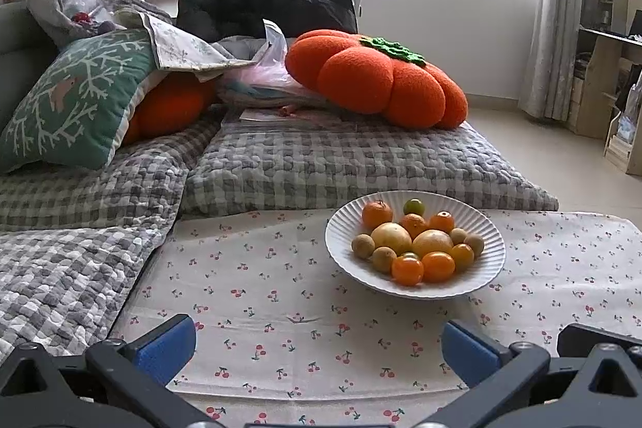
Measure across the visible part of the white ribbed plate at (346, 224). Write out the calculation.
True size ≈ 21.2 cm
Opposite edges: (326, 232), (505, 257)
Size in pixels = √((505 - 326)² + (257 - 232)²) = 181 px
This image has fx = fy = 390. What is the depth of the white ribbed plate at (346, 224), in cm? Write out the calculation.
Distance = focal length × true size / size in pixels = 390 × 21.2 / 181 = 45.7 cm
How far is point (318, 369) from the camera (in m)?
0.343
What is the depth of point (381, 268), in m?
0.418
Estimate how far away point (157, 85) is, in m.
0.648
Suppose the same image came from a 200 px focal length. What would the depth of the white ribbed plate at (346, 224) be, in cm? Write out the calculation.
Distance = focal length × true size / size in pixels = 200 × 21.2 / 181 = 23.4 cm
